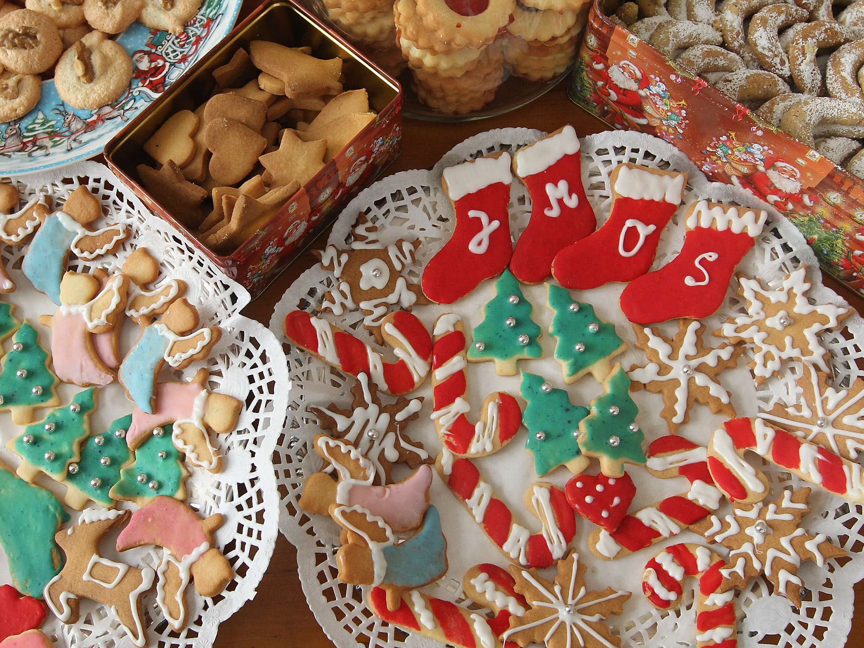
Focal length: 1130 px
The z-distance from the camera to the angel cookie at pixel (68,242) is 59.3 centimeters.
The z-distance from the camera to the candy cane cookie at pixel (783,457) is 54.7 centimeters.
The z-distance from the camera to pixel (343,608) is 53.7 centimeters.
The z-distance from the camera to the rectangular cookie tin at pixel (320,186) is 56.6 centimeters.
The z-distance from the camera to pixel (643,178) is 59.2 centimeters.
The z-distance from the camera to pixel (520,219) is 60.3 centimeters.
